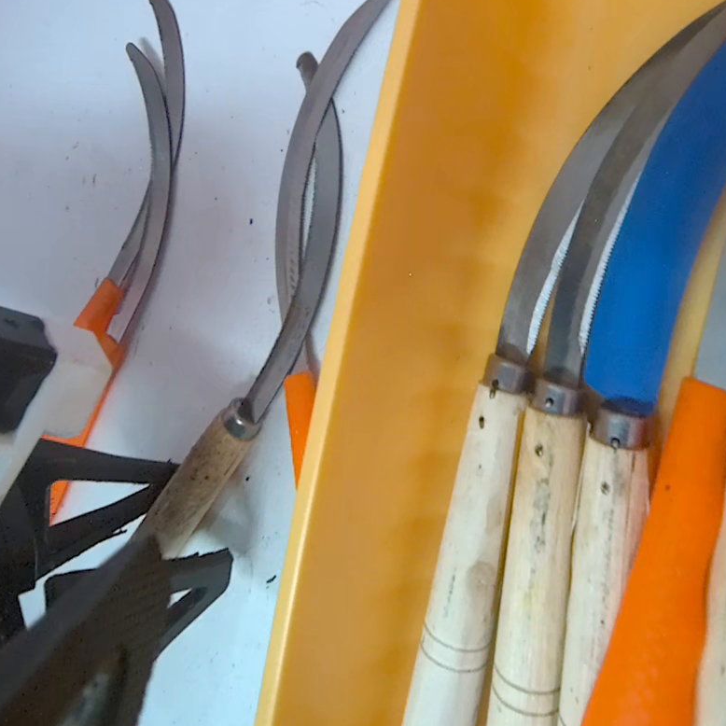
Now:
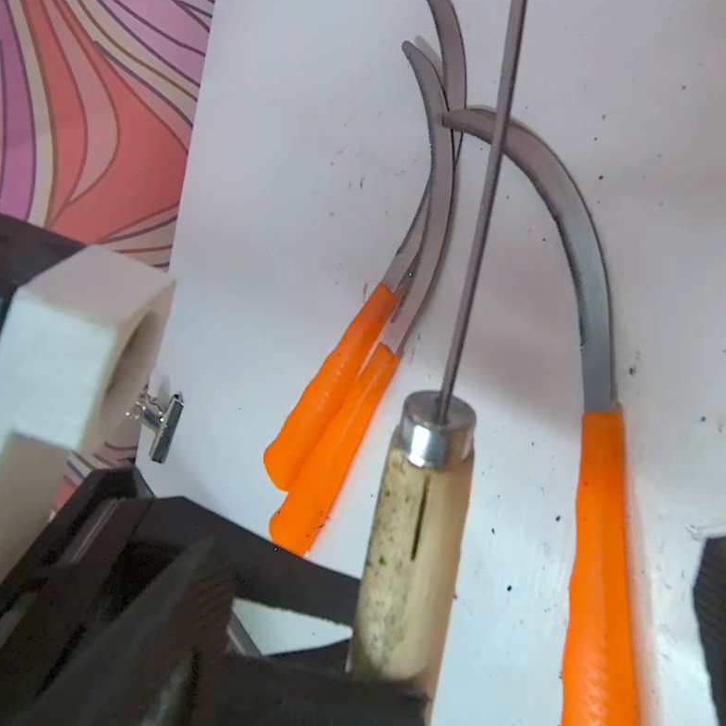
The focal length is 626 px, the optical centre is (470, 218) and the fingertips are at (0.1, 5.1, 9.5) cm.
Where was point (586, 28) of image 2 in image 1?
[277, 51]
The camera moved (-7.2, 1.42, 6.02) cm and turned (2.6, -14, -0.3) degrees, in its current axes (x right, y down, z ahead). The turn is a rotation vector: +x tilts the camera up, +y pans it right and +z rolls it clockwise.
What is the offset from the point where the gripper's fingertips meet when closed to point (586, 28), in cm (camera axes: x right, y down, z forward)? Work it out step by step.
In image 1: (277, 51)
Lens distortion: small
With the camera's turn undone = (277, 51) rotated by (-2.6, 14, 0.3) degrees = (438, 87)
Shift in x = 438 - 586 = -148 px
Pixels from centre = 438 - 470 = -32 px
Depth = (focal length × move right - pixels from centre × move ahead) / shift = (626 × (-7.2) - (-32) × 6.02) / (-148) = (-4507.2 - (-192.64)) / (-148) = -4314.56 / (-148) = 29.2 cm
Right of the camera ≈ 5.4 cm
Down from the camera ≈ -8.3 cm
From the fingertips = (right, down, depth) - fingertips = (5.4, -8.3, 29.2) - (0.1, 5.1, 9.5) = (5.3, -13.4, 19.7) cm
Would closing now pinch that exact spot? no
